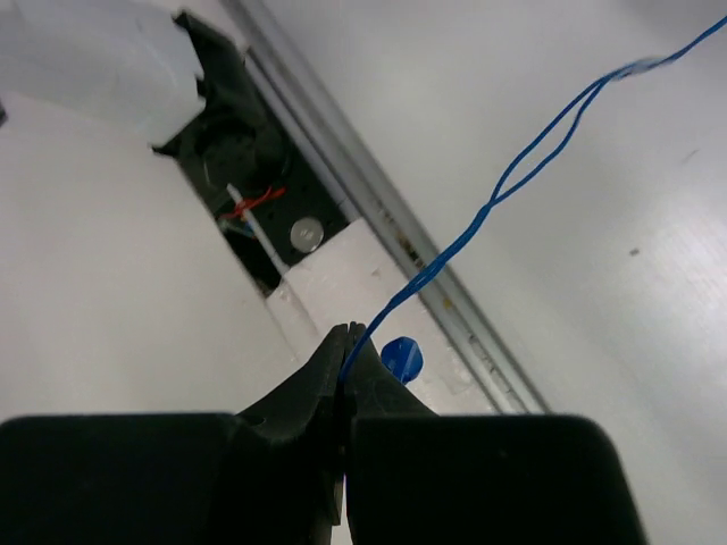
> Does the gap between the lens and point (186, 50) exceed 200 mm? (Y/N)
Y
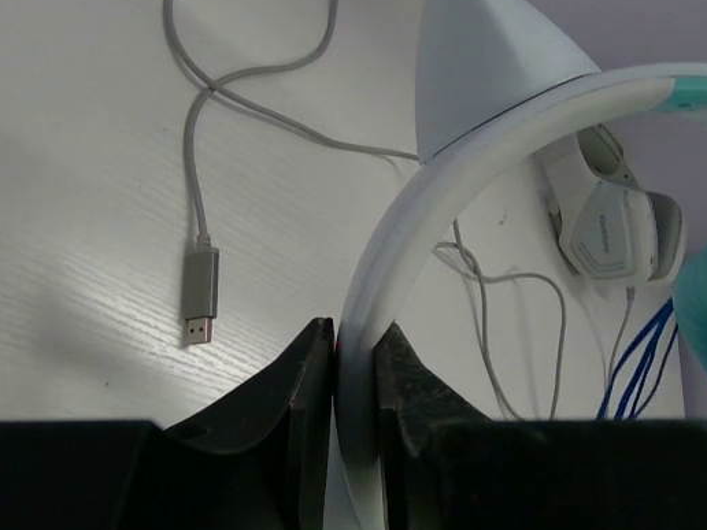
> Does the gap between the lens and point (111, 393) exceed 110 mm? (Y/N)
Y
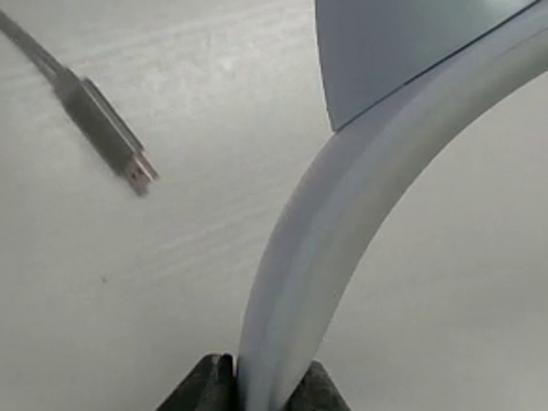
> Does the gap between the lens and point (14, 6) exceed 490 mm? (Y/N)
N
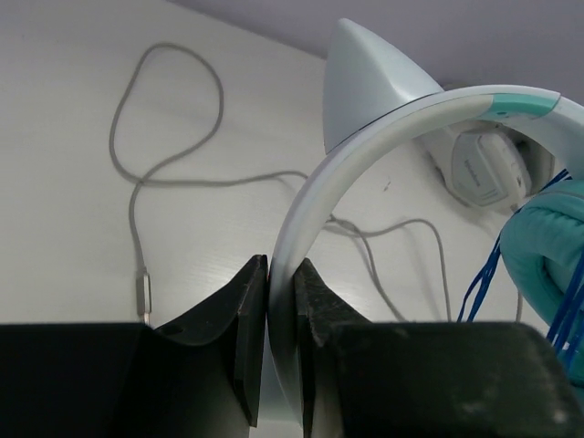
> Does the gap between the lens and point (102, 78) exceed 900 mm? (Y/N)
N
